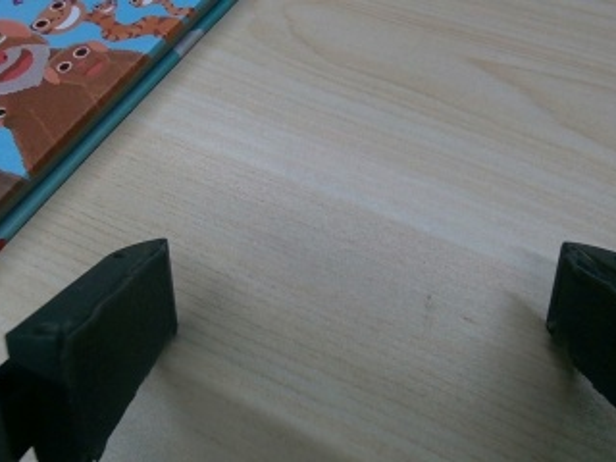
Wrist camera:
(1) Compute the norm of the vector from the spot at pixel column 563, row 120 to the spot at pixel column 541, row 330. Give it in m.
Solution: 0.069 m
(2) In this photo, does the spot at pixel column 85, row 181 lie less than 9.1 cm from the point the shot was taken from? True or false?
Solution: false
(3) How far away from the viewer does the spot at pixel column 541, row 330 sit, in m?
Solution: 0.098 m
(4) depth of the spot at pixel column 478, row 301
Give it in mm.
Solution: 101 mm
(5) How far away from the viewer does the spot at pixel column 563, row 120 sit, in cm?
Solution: 12.7 cm
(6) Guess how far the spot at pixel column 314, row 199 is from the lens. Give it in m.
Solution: 0.117 m
